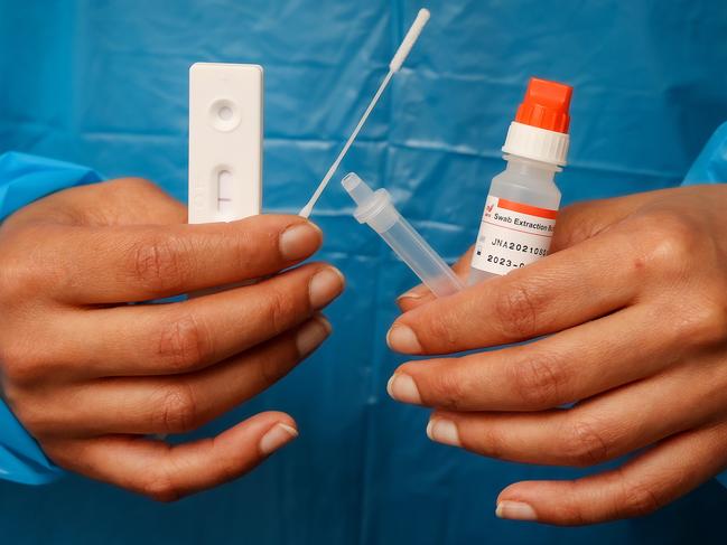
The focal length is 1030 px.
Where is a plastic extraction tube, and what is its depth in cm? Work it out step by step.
Pixel: (401, 236)
Opposite edges: (345, 177), (454, 292)
Apparent size = √((454 - 345)² + (292 - 177)²) = 158 px
Real size ≈ 4.8 cm
Depth = focal length · real size / apparent size = 1030 · 4.8 / 158 = 31.3 cm
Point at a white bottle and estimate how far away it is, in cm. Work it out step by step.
Pixel: (524, 185)
Opposite edges: (497, 274), (553, 82)
Apparent size = √((553 - 497)² + (274 - 82)²) = 200 px
Real size ≈ 5.5 cm
Depth = focal length · real size / apparent size = 1030 · 5.5 / 200 = 28.3 cm
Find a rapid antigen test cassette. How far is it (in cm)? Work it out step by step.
Pixel: (225, 141)
Opposite edges: (223, 221), (226, 64)
Apparent size = √((226 - 223)² + (221 - 64)²) = 157 px
Real size ≈ 4.3 cm
Depth = focal length · real size / apparent size = 1030 · 4.3 / 157 = 28.2 cm
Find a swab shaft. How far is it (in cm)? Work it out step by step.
Pixel: (383, 85)
Opposite edges: (305, 217), (426, 9)
Apparent size = √((426 - 305)² + (217 - 9)²) = 241 px
Real size ≈ 7.0 cm
Depth = focal length · real size / apparent size = 1030 · 7.0 / 241 = 29.9 cm
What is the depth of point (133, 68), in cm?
37.4
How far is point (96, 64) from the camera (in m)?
0.374
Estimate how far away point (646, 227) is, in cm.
26.8
